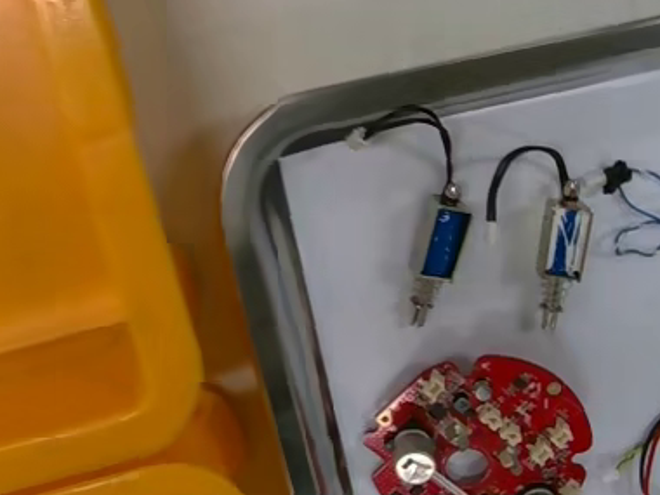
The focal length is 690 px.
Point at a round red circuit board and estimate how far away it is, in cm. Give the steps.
Position in the image: (518, 421)
Endpoints: (374, 480), (579, 402)
Apparent span = √((579 - 374)² + (480 - 402)²) = 219 px
Actual span ≈ 9.0 cm
Depth = focal length × actual span / apparent span = 690 × 9.0 / 219 = 28.4 cm
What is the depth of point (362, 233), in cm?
26.3
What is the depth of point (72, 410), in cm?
20.3
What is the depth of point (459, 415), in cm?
27.5
